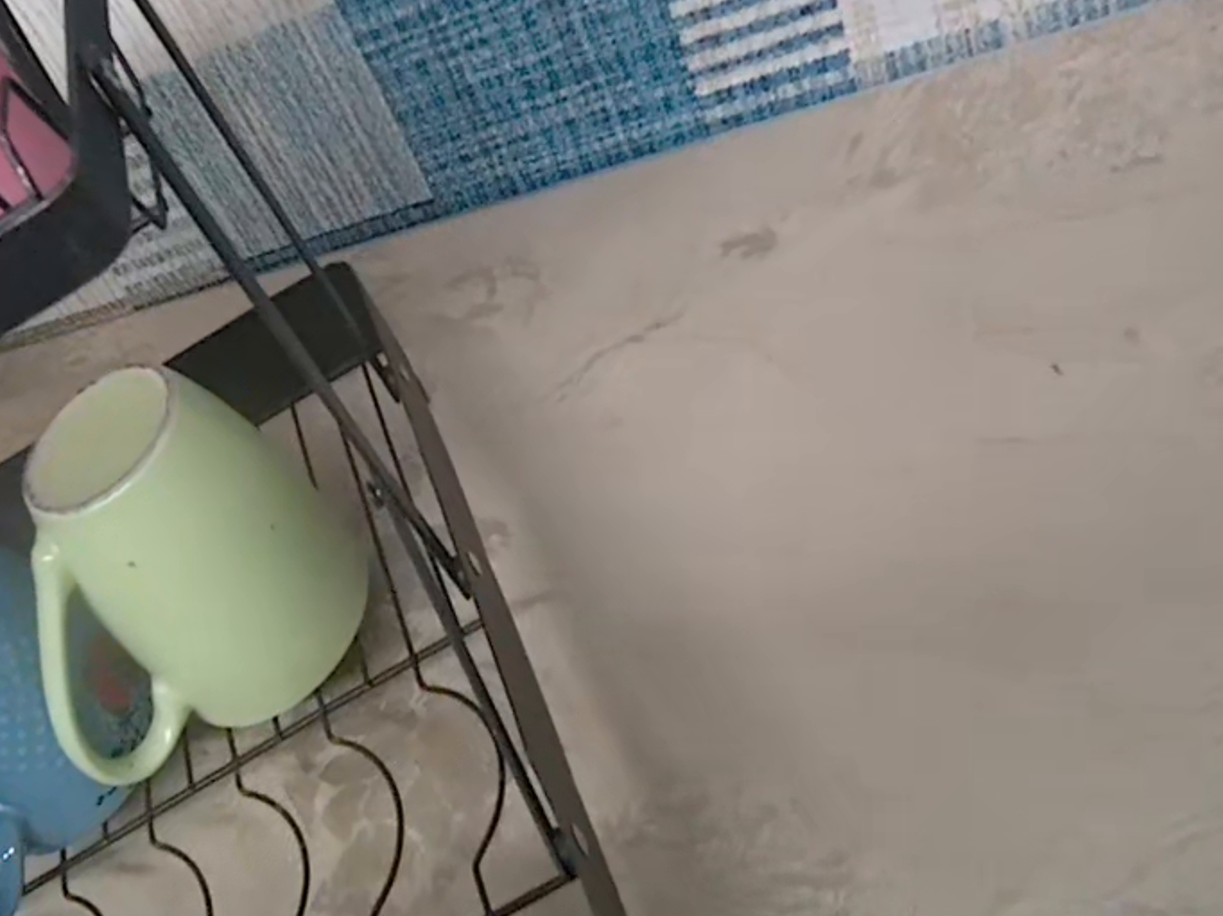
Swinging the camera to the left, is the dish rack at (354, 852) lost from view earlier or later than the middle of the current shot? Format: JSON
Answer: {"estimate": "later"}
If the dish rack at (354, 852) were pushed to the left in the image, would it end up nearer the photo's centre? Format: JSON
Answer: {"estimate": "no"}
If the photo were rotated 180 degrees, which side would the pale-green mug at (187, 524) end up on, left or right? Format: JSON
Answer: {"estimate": "right"}
